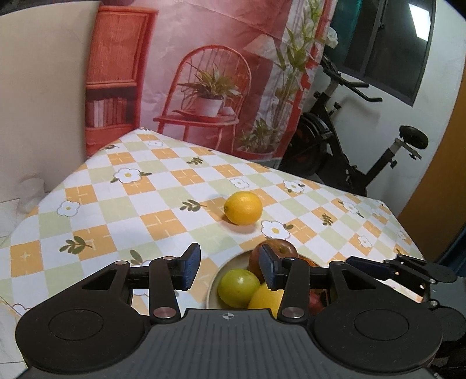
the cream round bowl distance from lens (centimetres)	23.1
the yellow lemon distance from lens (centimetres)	33.8
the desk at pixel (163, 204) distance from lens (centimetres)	35.6
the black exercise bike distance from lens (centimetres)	128.2
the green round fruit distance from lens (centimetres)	21.8
